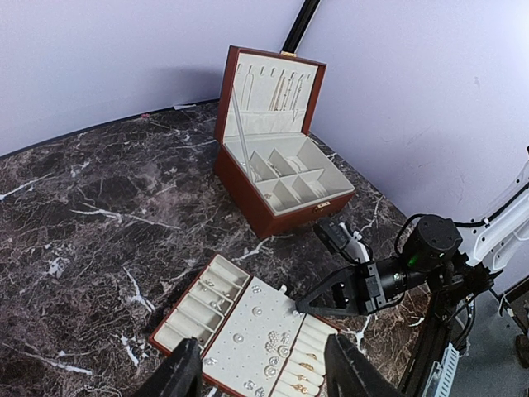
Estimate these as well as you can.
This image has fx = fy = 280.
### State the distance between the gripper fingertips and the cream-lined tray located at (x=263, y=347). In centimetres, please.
Distance from the claw tips to the cream-lined tray located at (x=263, y=347) is estimated at 25.3 cm.

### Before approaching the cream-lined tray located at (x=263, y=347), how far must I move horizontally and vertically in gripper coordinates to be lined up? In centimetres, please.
To center the cream-lined tray located at (x=263, y=347) on the tool axis, the gripper moves 0.3 cm to the right and 20.3 cm down.

